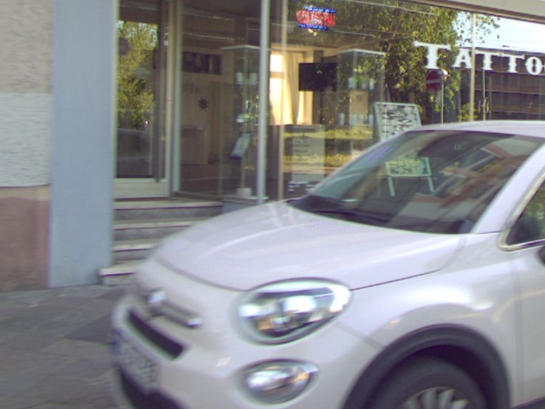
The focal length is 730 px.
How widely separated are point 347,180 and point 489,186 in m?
1.12

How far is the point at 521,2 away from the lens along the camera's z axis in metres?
8.56

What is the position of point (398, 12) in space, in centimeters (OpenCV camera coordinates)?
(244, -353, 1367)

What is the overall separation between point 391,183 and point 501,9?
5.81m

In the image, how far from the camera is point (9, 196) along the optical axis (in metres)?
6.25

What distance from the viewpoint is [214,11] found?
45.8 ft

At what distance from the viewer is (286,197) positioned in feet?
13.6

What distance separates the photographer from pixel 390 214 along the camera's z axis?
3.41 meters

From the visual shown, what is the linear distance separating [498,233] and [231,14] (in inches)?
414

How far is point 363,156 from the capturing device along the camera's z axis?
13.9ft

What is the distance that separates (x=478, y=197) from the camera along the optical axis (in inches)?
126

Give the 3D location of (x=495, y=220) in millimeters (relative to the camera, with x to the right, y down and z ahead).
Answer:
(1438, 103, 4612)

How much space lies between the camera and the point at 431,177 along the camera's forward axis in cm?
349

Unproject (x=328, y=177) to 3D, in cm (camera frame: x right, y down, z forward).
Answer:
(34, -15, 428)

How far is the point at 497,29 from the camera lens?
1541 cm
